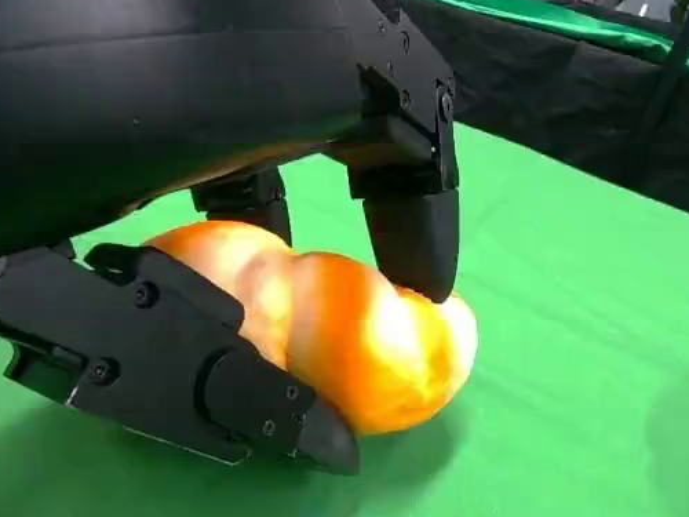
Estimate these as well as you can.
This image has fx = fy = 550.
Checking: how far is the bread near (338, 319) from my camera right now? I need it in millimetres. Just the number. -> 125
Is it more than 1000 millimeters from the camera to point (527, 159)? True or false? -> false
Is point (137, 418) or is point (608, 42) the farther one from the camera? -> point (608, 42)
